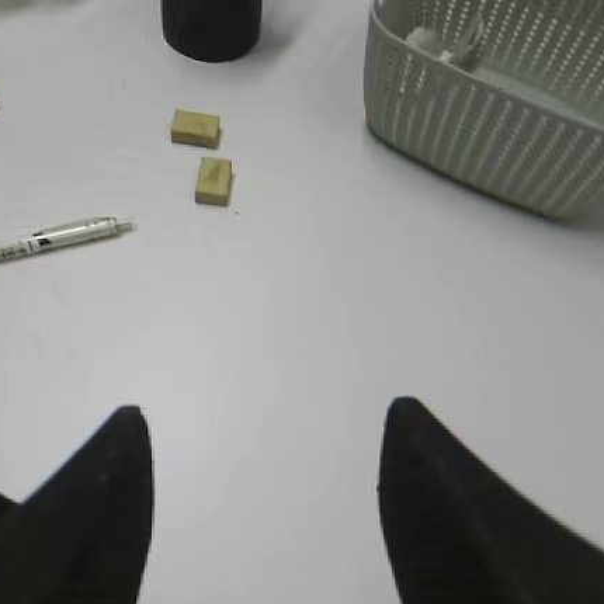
approach-axis distance from the jaw tips to the pen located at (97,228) (centimeters) = 31.5
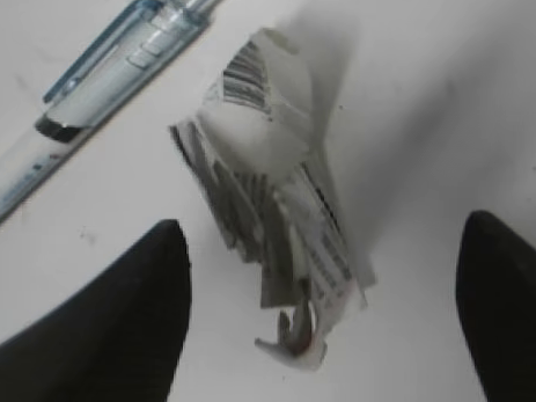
approach-axis distance from the jaw tips to the blue pen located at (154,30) (centimeters) = 3.9
